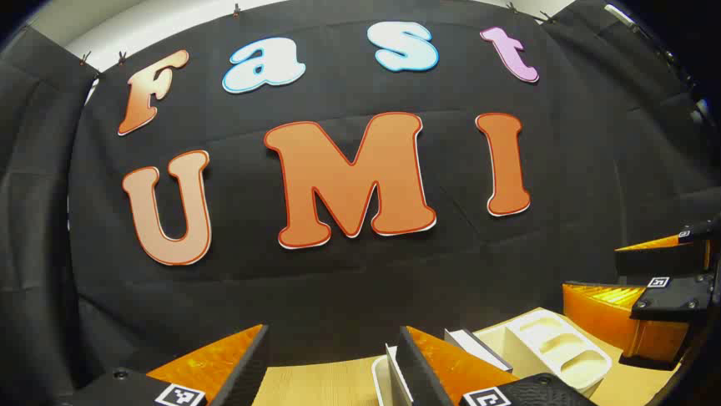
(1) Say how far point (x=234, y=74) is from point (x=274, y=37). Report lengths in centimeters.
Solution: Approx. 17.7 cm
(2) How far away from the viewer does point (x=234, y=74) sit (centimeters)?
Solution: Approx. 58.5 cm
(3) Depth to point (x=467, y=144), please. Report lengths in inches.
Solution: Approx. 24.3 in
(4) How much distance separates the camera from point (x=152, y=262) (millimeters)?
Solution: Approx. 559 mm
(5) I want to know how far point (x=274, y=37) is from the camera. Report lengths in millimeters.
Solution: Approx. 600 mm
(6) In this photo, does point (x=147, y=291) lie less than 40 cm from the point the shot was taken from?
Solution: Nope
